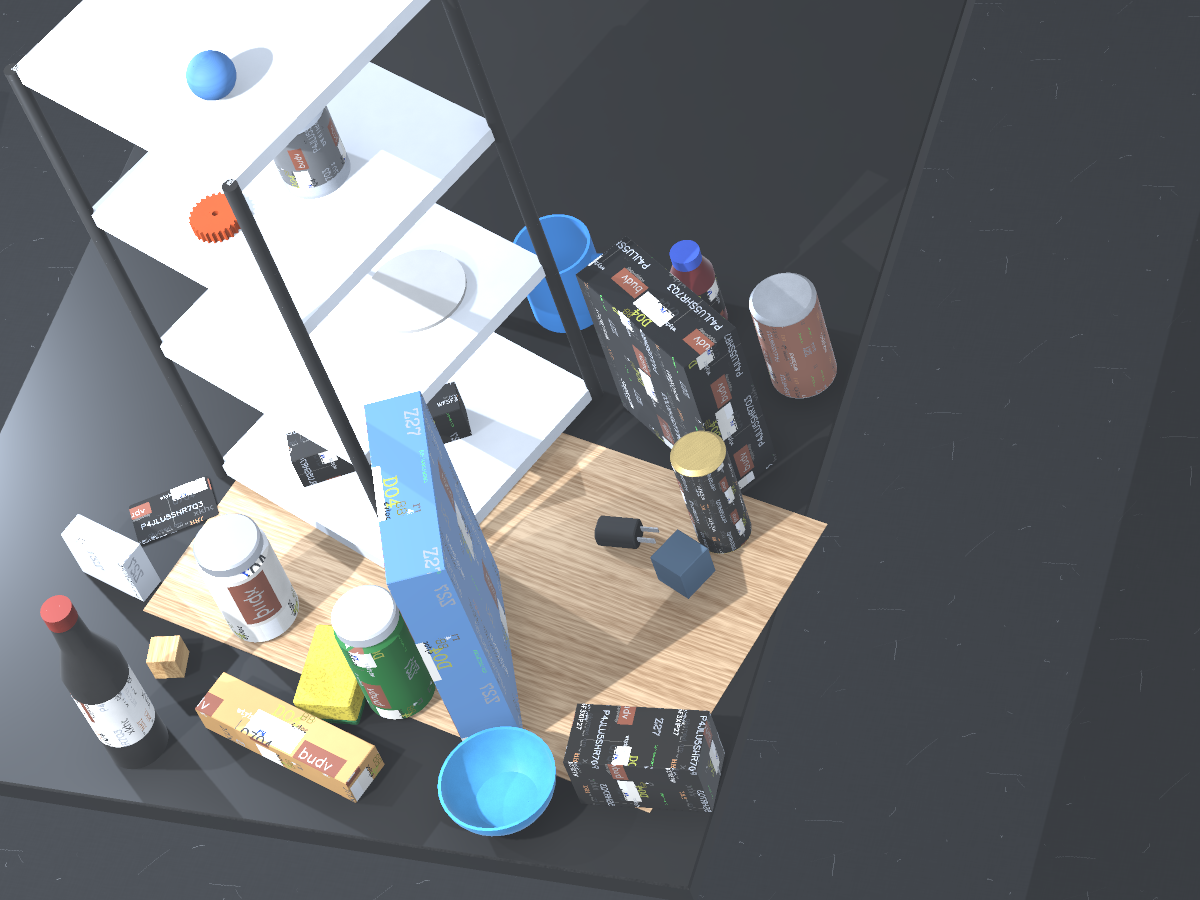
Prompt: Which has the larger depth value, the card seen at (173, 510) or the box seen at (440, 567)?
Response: the card

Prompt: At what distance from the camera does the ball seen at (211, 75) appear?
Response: ~2.97 m

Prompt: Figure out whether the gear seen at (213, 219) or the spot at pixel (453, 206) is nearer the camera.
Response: the gear seen at (213, 219)

